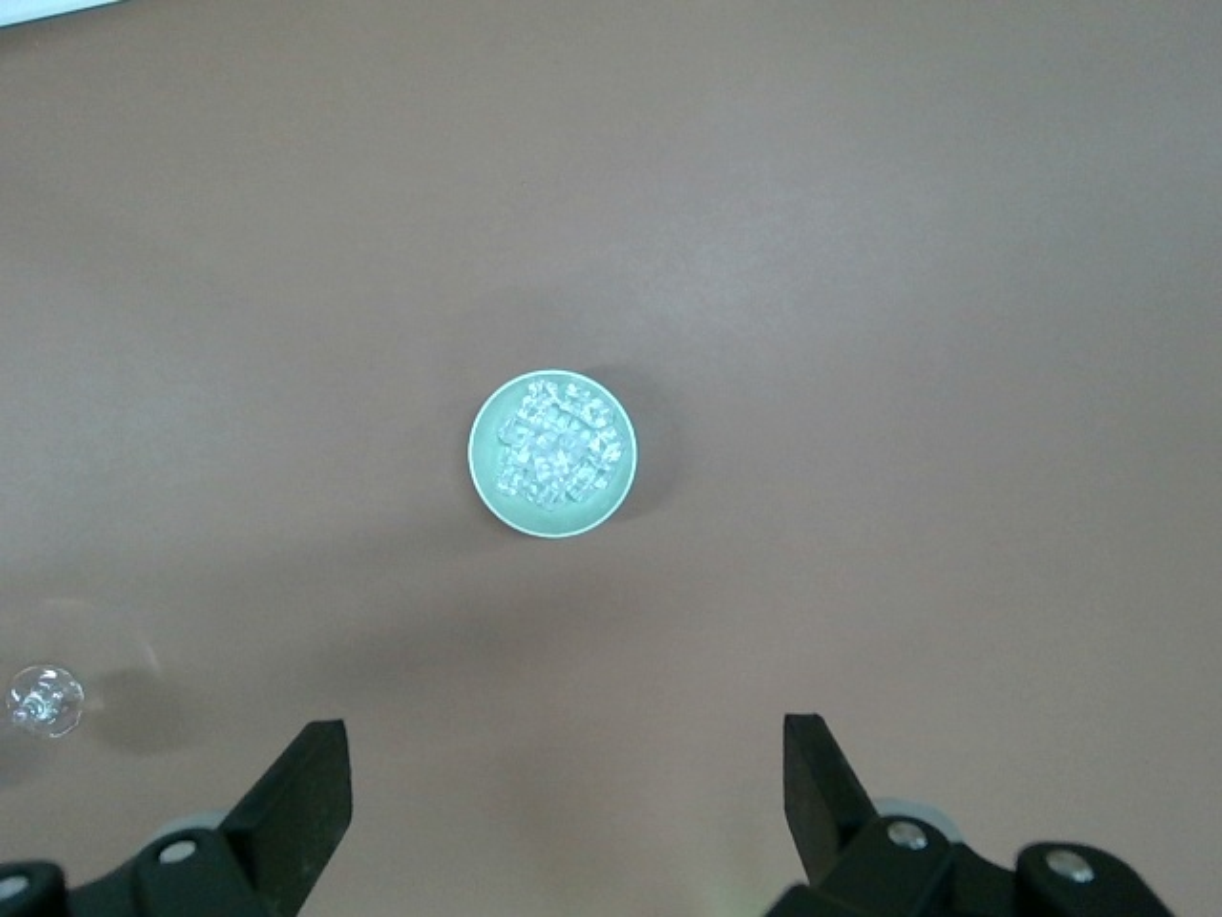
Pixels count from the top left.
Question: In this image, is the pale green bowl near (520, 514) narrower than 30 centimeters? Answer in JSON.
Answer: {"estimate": true}

